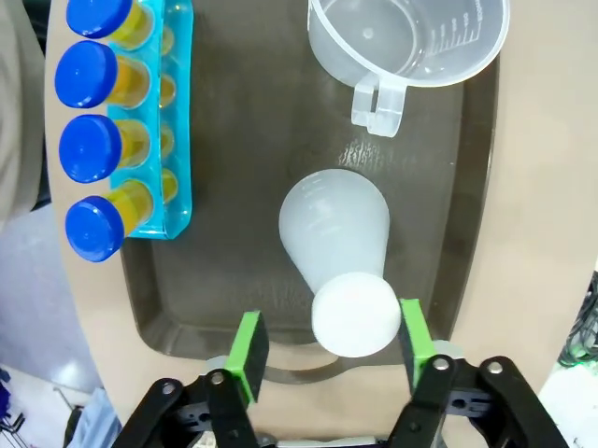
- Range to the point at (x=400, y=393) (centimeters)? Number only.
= 34.6
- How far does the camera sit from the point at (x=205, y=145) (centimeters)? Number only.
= 24.9
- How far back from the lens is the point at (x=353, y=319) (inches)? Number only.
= 5.3
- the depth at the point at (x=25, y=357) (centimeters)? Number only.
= 155.4
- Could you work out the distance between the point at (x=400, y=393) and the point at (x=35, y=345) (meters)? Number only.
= 2.135
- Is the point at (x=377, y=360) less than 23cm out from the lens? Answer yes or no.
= No.
